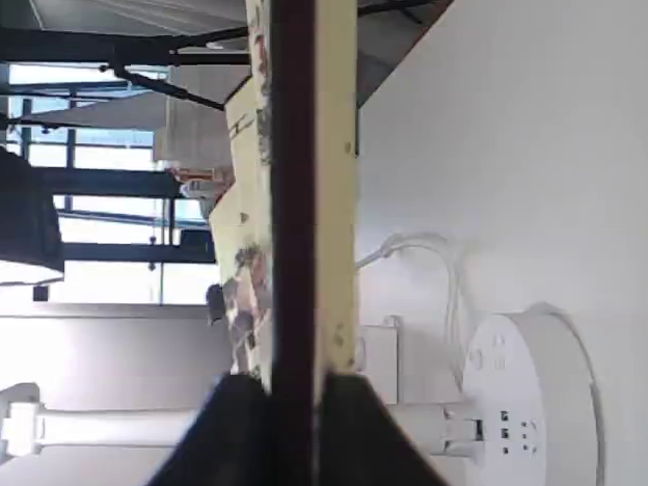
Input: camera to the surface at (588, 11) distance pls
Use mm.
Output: Roughly 550 millimeters.
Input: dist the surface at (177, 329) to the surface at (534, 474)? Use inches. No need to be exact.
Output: Roughly 127 inches.
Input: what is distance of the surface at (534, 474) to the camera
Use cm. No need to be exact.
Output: Roughly 52 centimeters.
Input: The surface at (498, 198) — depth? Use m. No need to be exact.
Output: Roughly 0.68 meters.
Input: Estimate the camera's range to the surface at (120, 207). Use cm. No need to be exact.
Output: Roughly 553 centimeters.
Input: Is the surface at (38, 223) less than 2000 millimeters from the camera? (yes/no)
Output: No.
